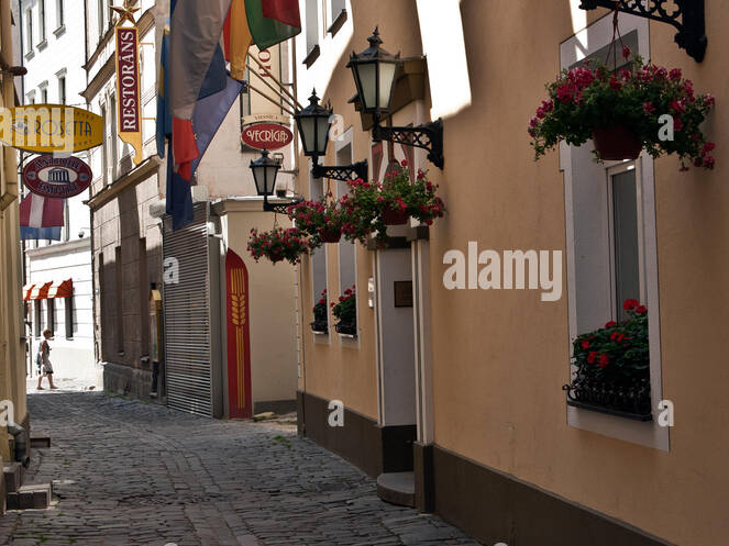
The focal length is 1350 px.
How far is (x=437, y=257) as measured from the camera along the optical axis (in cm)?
1134

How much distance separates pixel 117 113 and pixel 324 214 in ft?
54.1

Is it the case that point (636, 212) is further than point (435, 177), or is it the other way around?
point (435, 177)

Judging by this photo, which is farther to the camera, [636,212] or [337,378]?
[337,378]

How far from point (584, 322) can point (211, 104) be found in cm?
471

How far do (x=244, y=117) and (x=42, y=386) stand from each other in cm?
1743

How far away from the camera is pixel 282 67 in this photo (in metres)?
19.5

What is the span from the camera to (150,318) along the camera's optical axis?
28.8 m

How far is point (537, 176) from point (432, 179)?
2864 mm

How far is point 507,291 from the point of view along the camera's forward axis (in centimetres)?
927

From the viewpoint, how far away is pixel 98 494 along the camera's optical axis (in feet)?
44.4

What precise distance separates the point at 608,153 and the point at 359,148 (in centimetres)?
875

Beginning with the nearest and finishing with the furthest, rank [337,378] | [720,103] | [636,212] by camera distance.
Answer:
[720,103], [636,212], [337,378]

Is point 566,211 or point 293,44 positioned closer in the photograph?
point 566,211

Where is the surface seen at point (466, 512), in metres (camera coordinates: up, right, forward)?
(-1.84, 0.78, 10.26)

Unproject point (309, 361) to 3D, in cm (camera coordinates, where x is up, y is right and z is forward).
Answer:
(-120, -73, 1822)

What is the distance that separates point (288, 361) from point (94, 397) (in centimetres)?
1039

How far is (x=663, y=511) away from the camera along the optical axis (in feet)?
21.6

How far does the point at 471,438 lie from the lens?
1026 cm

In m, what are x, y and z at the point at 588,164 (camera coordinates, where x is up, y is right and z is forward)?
(0.64, 1.31, 7.81)

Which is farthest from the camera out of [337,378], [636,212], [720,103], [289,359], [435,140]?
[289,359]

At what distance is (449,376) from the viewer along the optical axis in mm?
10940

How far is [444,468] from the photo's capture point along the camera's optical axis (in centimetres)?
1093
